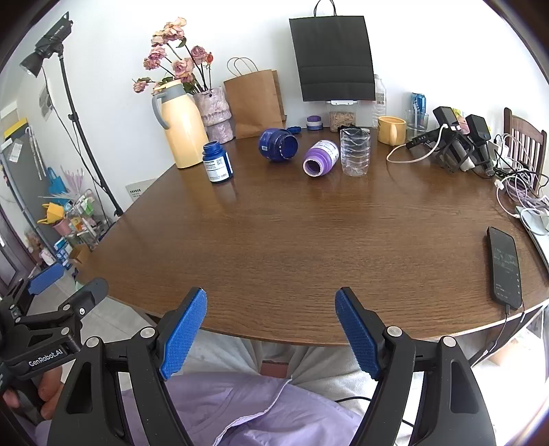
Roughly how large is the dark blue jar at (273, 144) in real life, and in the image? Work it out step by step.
Physical size ≈ 9.8 cm
Edges: (258, 143), (297, 147)
Size in the image = √((297 − 258)² + (147 − 143)²) = 39 px
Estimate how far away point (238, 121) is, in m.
0.770
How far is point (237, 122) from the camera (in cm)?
77.4
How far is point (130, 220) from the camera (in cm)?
47.5
